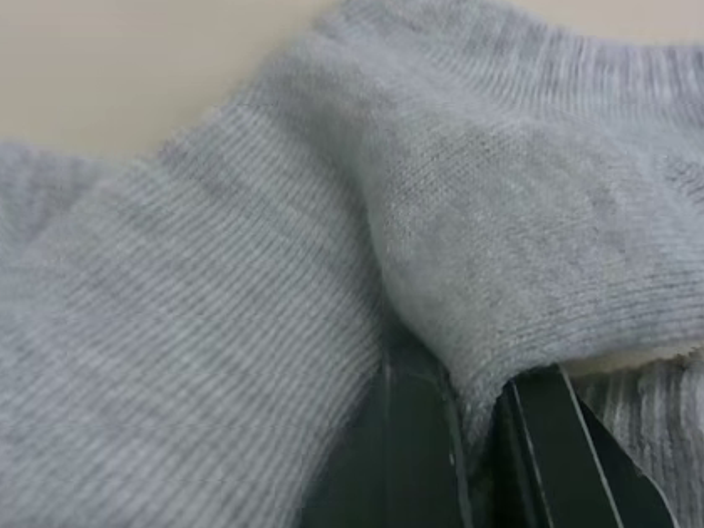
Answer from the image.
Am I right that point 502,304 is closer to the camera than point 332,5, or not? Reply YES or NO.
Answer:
YES
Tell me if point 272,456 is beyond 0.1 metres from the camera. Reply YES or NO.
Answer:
NO
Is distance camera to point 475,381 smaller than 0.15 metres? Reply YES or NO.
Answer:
YES
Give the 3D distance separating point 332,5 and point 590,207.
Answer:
0.063 metres
